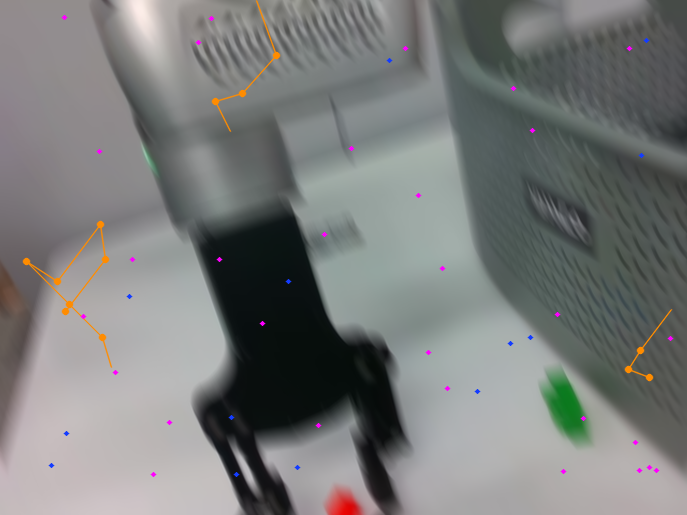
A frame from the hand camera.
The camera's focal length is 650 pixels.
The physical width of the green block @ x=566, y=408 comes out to 1.5 cm.
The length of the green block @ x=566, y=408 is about 3.4 cm.
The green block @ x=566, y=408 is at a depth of 32.3 cm.
